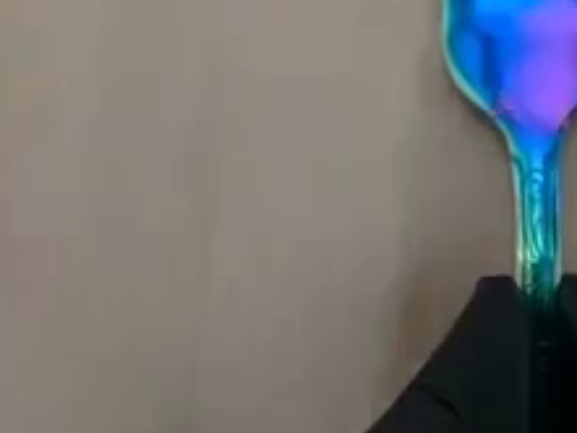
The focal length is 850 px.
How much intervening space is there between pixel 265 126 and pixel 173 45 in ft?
0.056

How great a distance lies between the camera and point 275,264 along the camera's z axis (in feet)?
0.362

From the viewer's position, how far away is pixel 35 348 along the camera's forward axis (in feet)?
0.382

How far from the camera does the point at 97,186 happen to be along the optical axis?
11.7 centimetres

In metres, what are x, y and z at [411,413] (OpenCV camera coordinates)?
(0.010, 0.016, 0.070)

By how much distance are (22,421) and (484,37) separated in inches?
2.94

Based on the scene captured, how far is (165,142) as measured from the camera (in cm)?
11.6

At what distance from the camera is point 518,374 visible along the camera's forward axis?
0.251 ft

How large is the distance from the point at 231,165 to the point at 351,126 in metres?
0.016

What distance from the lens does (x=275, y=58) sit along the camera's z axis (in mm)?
114

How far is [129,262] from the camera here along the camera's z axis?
115 mm

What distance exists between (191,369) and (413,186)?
0.117 feet

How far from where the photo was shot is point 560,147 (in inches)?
3.86

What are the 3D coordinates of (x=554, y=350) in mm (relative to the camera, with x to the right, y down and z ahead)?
(31, 16, 95)

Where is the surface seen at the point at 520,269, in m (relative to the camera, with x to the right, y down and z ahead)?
(0.028, 0.007, 0.100)

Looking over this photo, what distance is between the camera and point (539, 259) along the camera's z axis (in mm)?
98
